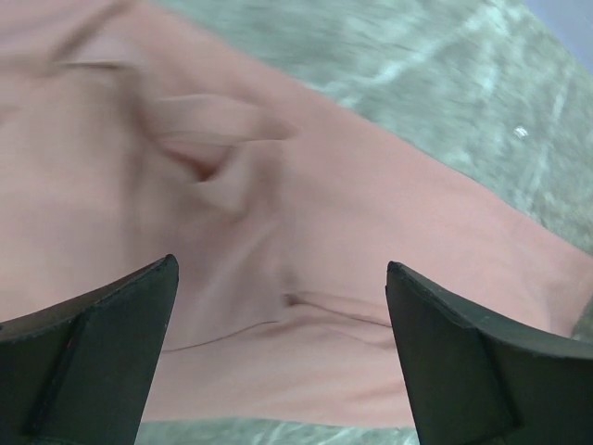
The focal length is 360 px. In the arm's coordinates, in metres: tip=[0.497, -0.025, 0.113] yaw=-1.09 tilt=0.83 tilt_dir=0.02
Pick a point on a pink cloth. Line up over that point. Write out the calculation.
Pink cloth: pixel (371, 213)
Going straight down, the gripper lands at: (221, 229)
Gap right in the image: about 0.117 m
Gap up in the image: about 0.006 m
Image right, in the arm's axes = (cos(yaw), sin(yaw)) = (cos(-1.09), sin(-1.09)) = (0.462, -0.887)
Image up, in the arm's axes = (-sin(yaw), cos(yaw)) = (0.887, 0.462)
Move = gap right * image right + gap up * image up = 0.117 * (0.462, -0.887) + 0.006 * (0.887, 0.462) = (0.059, -0.101) m
New position = tip + move = (0.497, -0.025) + (0.059, -0.101) = (0.556, -0.126) m
Length of the move = sqrt(0.059^2 + (-0.101)^2) = 0.117 m
Already lined up (within 0.02 m)? 0.117 >= 0.02, so no
